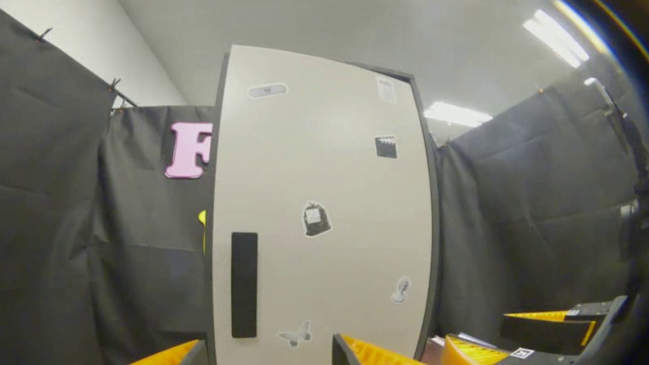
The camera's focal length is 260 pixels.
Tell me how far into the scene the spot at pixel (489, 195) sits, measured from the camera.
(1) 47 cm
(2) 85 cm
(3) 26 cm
(2)
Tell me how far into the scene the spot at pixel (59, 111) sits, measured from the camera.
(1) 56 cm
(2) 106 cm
(1)
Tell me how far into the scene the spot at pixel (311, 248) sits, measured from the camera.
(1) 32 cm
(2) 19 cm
(1)
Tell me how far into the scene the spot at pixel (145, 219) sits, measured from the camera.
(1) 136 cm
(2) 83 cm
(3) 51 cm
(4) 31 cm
(2)
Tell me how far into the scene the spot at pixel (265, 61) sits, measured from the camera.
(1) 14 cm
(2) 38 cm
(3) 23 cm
(2)
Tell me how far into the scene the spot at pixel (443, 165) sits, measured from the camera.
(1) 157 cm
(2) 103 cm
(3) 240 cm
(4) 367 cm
(2)
